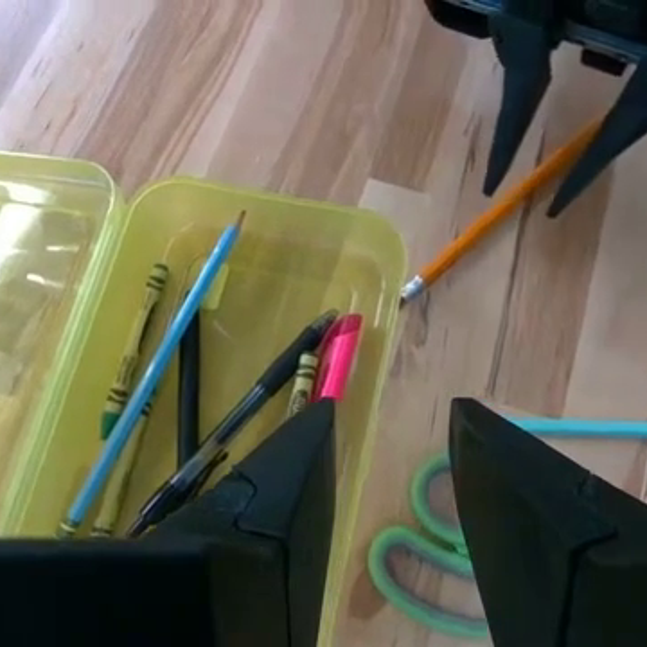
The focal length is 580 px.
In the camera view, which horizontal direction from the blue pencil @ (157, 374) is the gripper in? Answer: right
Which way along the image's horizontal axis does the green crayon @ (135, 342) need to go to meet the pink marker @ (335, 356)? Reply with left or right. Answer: right
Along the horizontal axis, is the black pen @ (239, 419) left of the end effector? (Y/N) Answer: Y
